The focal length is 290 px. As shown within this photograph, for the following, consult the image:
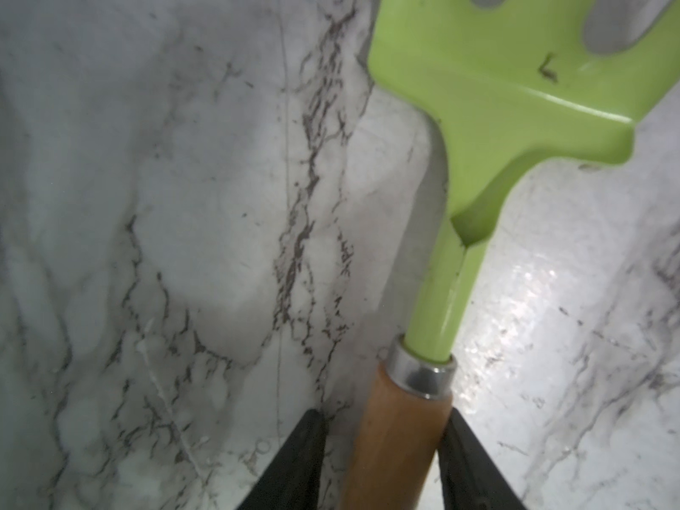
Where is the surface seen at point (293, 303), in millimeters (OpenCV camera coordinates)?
(-13, 14, 87)

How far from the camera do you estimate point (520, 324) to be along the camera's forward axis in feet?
0.260

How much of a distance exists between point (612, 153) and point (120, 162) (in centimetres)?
13.1

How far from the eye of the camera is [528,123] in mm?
68

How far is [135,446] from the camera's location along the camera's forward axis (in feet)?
0.336

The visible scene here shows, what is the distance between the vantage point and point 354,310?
84 millimetres

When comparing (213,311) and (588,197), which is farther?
(213,311)

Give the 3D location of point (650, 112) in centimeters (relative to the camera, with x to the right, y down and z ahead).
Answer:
(7.9, -3.4, 6.4)

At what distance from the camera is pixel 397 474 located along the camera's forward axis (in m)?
0.075

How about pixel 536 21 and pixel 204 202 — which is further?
pixel 204 202

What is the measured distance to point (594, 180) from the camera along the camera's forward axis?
6.9cm

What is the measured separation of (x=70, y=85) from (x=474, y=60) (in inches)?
4.04

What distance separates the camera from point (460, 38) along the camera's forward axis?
6.5 centimetres

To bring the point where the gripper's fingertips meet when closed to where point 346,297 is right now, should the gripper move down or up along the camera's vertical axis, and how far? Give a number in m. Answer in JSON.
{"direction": "up", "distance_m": 0.040}

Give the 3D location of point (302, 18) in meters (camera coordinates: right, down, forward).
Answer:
(-0.009, -0.055, 0.073)

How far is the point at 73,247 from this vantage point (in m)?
0.092

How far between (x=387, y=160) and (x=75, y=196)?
87 millimetres

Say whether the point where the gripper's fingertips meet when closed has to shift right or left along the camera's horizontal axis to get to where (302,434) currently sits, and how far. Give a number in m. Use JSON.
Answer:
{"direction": "left", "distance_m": 0.023}

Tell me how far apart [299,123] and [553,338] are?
3.69 inches

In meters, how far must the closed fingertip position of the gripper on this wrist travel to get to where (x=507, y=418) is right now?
0.042

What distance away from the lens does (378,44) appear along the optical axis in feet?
0.231

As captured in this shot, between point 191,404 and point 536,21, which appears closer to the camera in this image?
point 536,21

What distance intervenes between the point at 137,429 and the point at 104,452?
15mm

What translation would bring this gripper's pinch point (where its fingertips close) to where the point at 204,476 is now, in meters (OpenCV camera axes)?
(-0.057, 0.018, 0.008)
